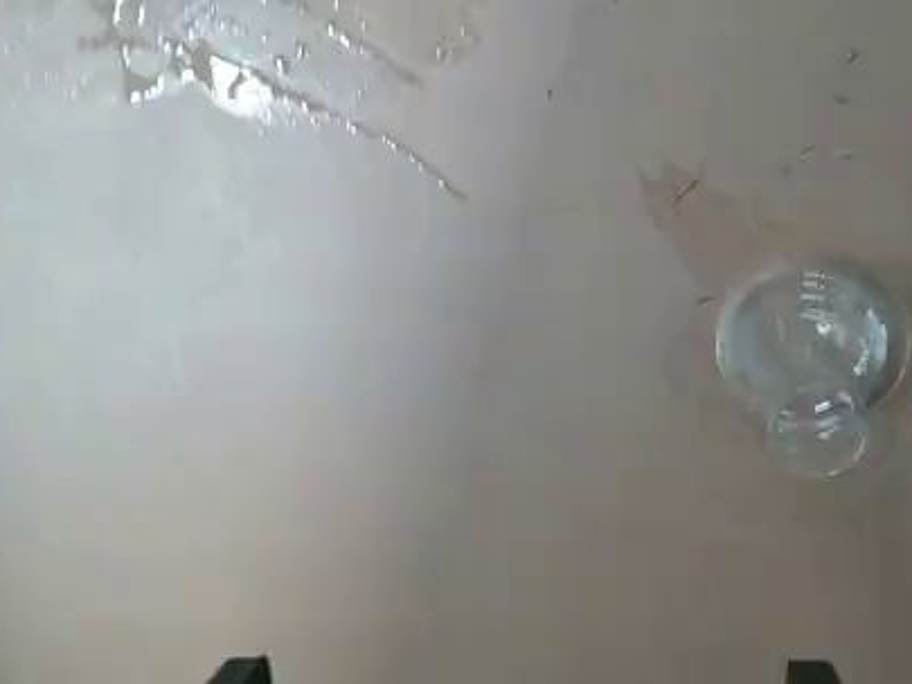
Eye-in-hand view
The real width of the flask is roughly nine centimetres.
